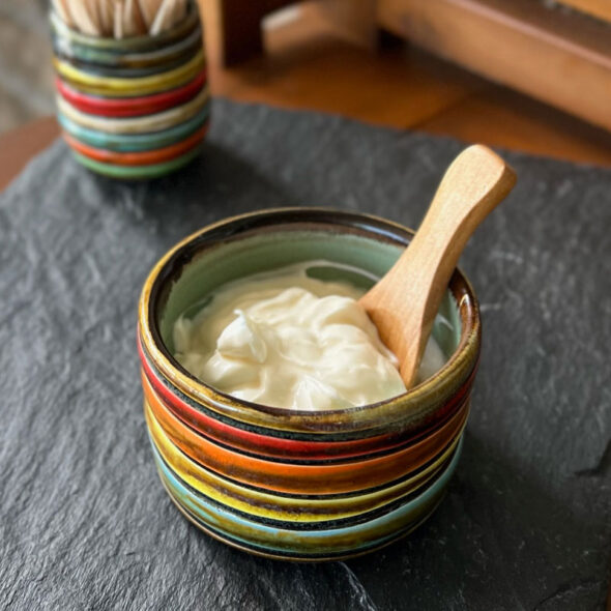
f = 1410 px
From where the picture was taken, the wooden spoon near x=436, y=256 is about 14 inches away.
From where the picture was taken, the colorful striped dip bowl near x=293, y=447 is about 13 inches away.
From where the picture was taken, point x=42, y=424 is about 16 inches away.
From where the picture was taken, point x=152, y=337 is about 14 inches away.
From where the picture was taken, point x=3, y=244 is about 19 inches away.
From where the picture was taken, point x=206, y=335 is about 15 inches away.
